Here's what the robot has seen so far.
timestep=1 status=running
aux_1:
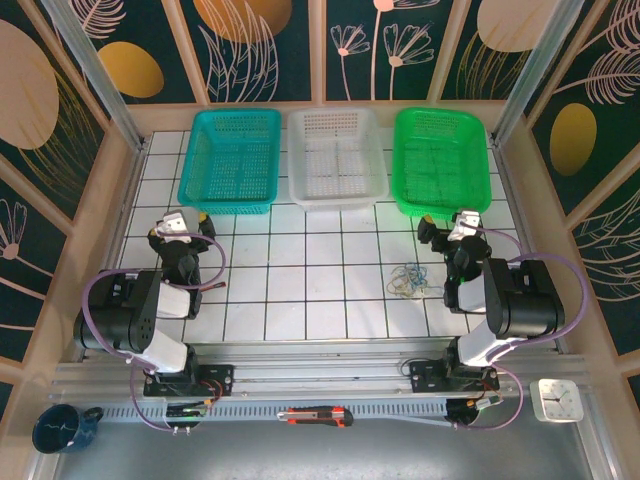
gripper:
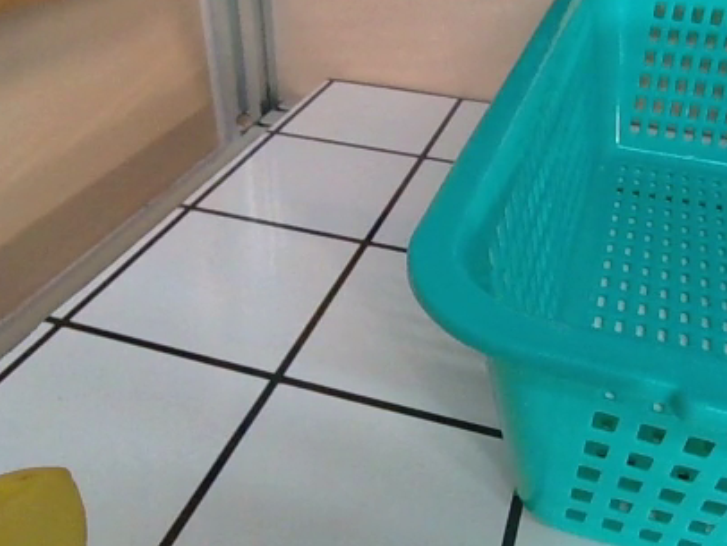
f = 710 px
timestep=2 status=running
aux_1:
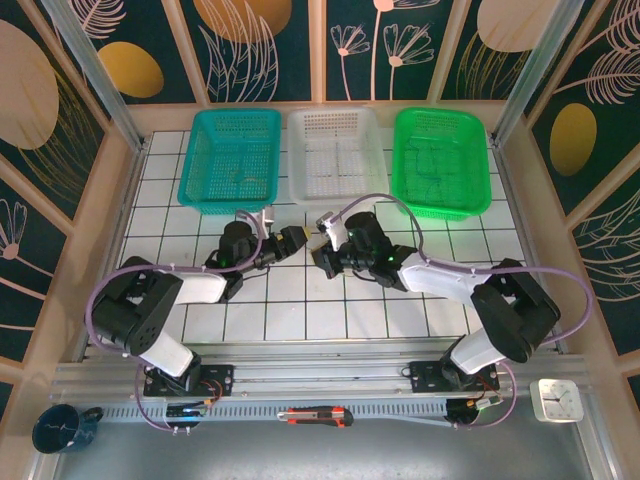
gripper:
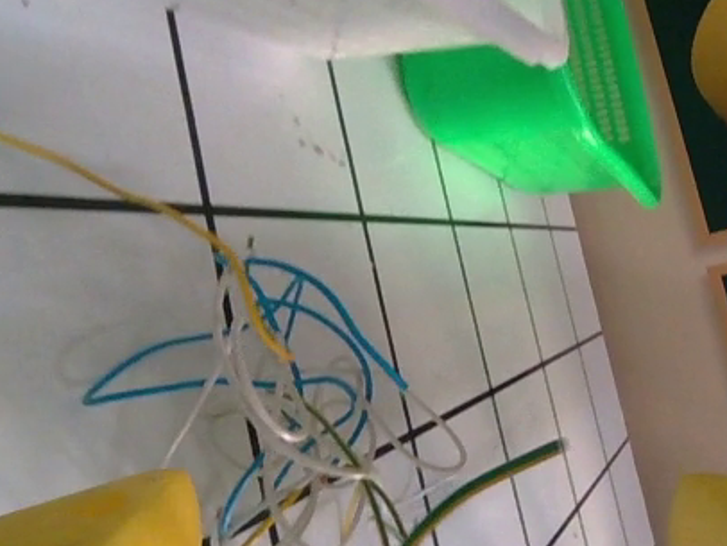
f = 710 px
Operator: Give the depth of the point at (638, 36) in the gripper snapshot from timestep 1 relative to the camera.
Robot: Maybe 398 mm.
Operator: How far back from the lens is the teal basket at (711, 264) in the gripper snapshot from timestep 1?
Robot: Somewhere near 324 mm.
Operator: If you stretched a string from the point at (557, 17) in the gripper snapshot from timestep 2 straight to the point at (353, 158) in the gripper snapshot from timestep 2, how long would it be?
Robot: Looks like 110 mm.
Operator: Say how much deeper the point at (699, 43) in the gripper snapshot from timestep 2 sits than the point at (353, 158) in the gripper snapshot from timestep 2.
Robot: 334 mm, approximately.
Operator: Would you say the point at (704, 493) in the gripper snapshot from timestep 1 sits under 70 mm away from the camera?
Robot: no
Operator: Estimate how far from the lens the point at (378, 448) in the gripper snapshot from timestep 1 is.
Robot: Roughly 250 mm.
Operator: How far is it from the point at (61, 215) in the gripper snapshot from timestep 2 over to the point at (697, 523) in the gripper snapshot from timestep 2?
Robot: Somewhere around 169 mm.
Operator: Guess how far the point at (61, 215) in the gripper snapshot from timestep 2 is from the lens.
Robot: 193 mm or so.
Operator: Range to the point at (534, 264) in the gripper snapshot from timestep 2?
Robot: About 524 mm from the camera.
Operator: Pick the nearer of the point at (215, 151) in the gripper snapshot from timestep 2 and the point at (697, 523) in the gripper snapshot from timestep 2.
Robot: The point at (697, 523) in the gripper snapshot from timestep 2 sits closer.
